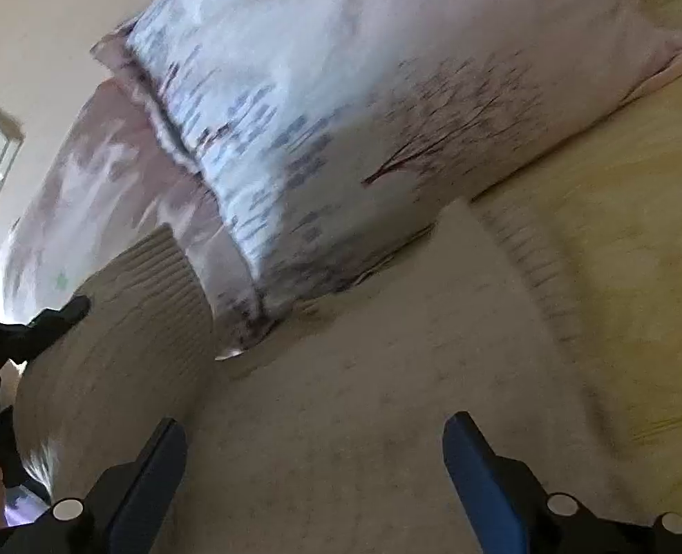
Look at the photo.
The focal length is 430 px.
### How far does the spot at <344, 295> lie from the point of view of this shot? Round it. Reply in plain English.
Approximately 31 cm.

### How far away does the spot at <372, 43> sit from the point where this was shot? Round it. Reply in plain English.
Roughly 26 cm from the viewpoint.

### What depth does the camera see the spot at <221, 216> at? Round it. Reply in plain English.
Maybe 42 cm.

### how far away is the spot at <630, 333> from the camera in this shot
Round it. Reply in plain English.
14 cm or so.

### What's the distance to the spot at <133, 29> from the camera position? Round it. Reply in plain English.
The camera is 39 cm from the spot at <133, 29>.

### Estimate the distance between the camera and the spot at <144, 535>. Round it. Reply in plain English.
The camera is 7 cm from the spot at <144, 535>.

### How far do you reckon the spot at <372, 43> is from the spot at <133, 29>? Round it. Reply in plain English.
The distance is about 32 cm.

### Next, the distance between the spot at <411, 21> and the spot at <221, 216>. Round it. Reply in plain English.
About 26 cm, straight-line.

